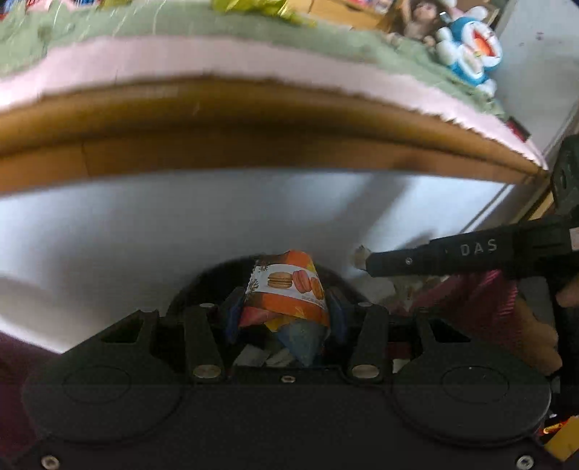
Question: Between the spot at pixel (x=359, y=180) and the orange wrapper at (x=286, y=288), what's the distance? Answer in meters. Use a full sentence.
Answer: The direct distance between the spot at pixel (x=359, y=180) and the orange wrapper at (x=286, y=288) works out to 0.200 meters.

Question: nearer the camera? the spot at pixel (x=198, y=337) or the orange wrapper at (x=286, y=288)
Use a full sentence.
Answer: For the spot at pixel (x=198, y=337) versus the orange wrapper at (x=286, y=288), closer to the camera is the spot at pixel (x=198, y=337).

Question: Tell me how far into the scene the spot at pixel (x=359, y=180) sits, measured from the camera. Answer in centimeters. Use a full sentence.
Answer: The spot at pixel (x=359, y=180) has a depth from the camera of 28.8 centimeters.

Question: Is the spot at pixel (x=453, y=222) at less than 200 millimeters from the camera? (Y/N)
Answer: N.

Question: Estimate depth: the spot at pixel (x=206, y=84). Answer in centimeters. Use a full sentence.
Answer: The estimated depth of the spot at pixel (x=206, y=84) from the camera is 12.3 centimeters.

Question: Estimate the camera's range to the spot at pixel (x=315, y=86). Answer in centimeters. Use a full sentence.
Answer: From the lens, the spot at pixel (x=315, y=86) is about 15.0 centimeters away.

